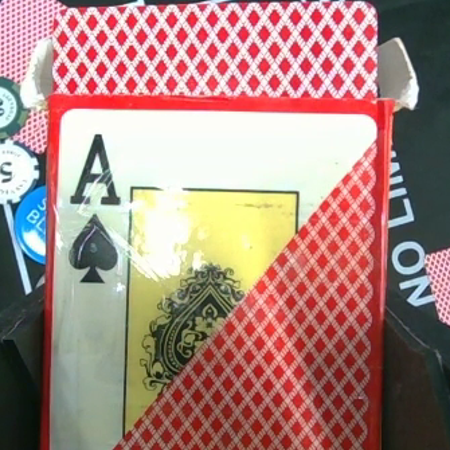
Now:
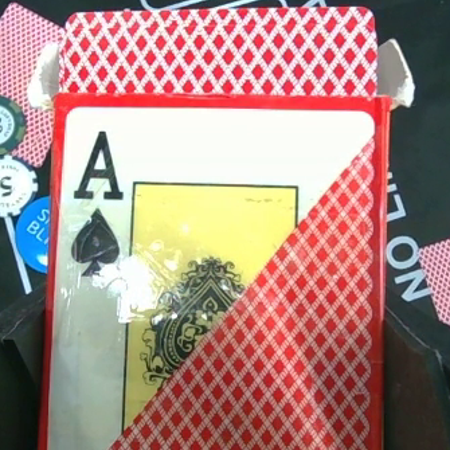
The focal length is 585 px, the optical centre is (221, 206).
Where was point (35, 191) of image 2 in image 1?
[36, 178]
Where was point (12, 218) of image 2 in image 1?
[12, 205]
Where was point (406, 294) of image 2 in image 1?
[411, 300]
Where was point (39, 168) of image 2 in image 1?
[41, 155]
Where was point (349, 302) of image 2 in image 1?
moved
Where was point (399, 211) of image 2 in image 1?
[407, 216]
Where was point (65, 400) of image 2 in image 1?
moved
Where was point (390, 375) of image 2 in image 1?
on the gripper
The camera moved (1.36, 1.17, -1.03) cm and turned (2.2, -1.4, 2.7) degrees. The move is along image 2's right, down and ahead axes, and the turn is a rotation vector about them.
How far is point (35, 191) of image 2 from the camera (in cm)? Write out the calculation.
Match in image 1: (36, 178)
Lens distortion: small
Corrected for the turn = (36, 178) rotated by (-2.2, 1.4, -2.7) degrees = (51, 209)
Parallax in y = 209 - 191 = 18 px
Pixels from centre = 209 - 206 = 3 px
Depth = (focal length * move down - pixels from centre * move ahead) / parallax = (585 * 1.17 - 3 * (-1.03)) / 18 = (684.45 - (-3.09)) / 18 = 687.54 / 18 = 38.2 cm
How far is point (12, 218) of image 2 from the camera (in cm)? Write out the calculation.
Match in image 1: (12, 205)
Lens distortion: small
Corrected for the turn = (12, 205) rotated by (-2.2, 1.4, -2.7) degrees = (28, 237)
Parallax in y = 237 - 218 = 19 px
Pixels from centre = 237 - 206 = 31 px
Depth = (focal length * move down - pixels from centre * move ahead) / parallax = (585 * 1.17 - 31 * (-1.03)) / 19 = (684.45 - (-31.93)) / 19 = 716.38 / 19 = 37.7 cm
